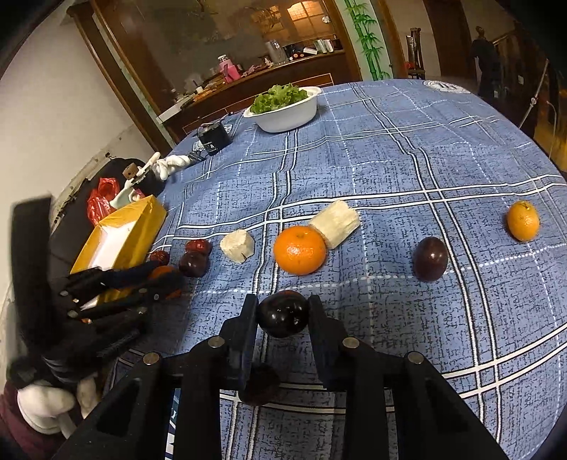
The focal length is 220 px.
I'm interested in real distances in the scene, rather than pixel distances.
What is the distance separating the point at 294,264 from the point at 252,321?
0.06 metres

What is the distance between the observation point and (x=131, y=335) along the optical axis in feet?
0.33

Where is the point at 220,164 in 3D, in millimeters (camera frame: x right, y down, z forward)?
(-102, -137, 347)

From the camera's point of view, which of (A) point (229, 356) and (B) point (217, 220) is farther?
(B) point (217, 220)

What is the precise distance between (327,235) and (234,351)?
4.08 inches

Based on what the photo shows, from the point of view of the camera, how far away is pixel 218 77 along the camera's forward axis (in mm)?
1000

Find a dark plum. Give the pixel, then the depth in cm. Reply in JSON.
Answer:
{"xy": [282, 312], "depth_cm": 10.3}

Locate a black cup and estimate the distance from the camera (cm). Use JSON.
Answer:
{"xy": [212, 137], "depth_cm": 38.6}

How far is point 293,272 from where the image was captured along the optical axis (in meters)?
0.15

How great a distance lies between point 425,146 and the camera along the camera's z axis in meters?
0.20

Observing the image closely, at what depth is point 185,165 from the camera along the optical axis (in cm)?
40.0

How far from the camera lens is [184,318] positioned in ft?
0.58

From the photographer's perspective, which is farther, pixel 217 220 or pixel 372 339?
pixel 217 220

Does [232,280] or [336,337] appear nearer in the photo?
[336,337]

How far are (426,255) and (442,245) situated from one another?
0.048ft

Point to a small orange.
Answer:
(523,220)

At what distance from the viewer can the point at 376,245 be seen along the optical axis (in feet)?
0.49

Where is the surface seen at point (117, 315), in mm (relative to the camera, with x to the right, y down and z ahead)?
(-107, 47, 108)

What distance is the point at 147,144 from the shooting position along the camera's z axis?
1510 millimetres

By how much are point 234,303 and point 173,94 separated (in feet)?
5.50
